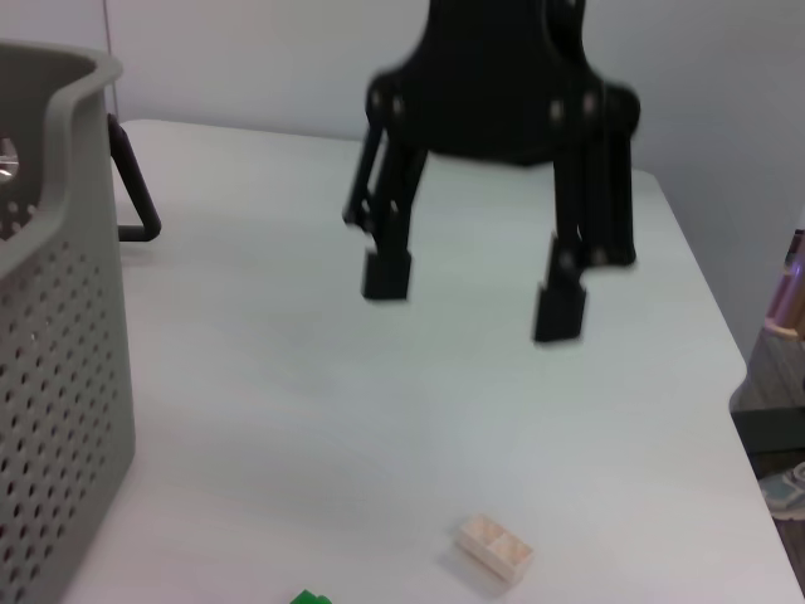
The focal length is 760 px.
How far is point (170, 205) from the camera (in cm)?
65.2
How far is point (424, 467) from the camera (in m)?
0.39
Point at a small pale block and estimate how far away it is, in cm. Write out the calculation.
Location: (501, 553)
Edge pixels: (464, 525), (525, 569)
Span in the image = sqrt((525 - 464)**2 + (569 - 525)**2) = 75 px
True span ~ 3.2 cm
Depth = focal length * true span / span in the image = 760 * 3.2 / 75 = 32.4 cm
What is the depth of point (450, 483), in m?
0.38
